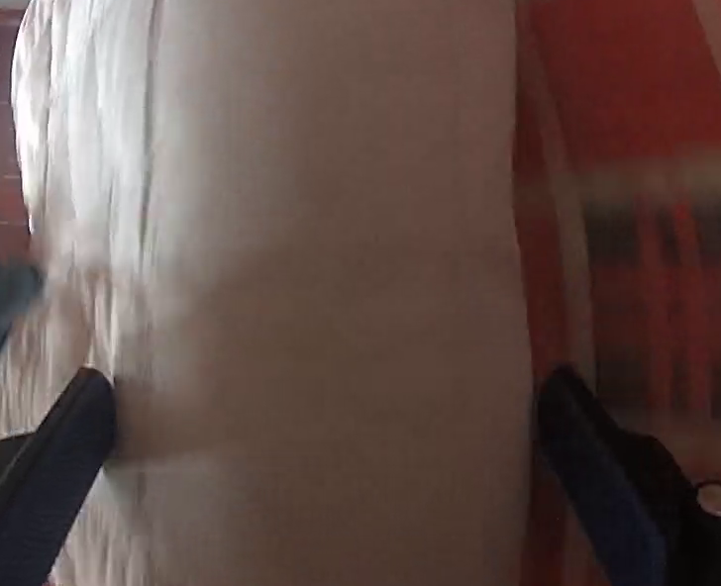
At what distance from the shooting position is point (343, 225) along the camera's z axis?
9.4 cm

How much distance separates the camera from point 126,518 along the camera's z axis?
0.372 ft

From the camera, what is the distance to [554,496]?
11.9 centimetres

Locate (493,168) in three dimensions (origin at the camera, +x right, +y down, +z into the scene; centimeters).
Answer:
(2.3, -2.1, 10.2)

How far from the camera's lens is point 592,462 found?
0.308ft

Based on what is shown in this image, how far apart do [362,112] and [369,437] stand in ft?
0.17

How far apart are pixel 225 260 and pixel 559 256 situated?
0.07 m

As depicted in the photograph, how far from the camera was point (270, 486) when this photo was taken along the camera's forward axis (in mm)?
95

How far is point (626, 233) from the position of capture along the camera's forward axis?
0.346 feet

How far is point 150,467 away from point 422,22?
0.311ft

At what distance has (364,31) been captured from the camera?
0.09m

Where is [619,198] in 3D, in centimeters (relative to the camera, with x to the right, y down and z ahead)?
(4.9, -1.7, 10.6)

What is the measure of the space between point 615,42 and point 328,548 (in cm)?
10.6

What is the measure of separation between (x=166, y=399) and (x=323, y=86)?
0.201 ft

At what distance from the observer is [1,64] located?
254.9 centimetres

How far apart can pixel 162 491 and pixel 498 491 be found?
0.06 metres

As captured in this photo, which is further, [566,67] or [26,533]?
[566,67]

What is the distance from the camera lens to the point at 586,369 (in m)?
0.11

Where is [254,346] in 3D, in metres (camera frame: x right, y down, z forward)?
(-0.017, 0.009, 0.096)
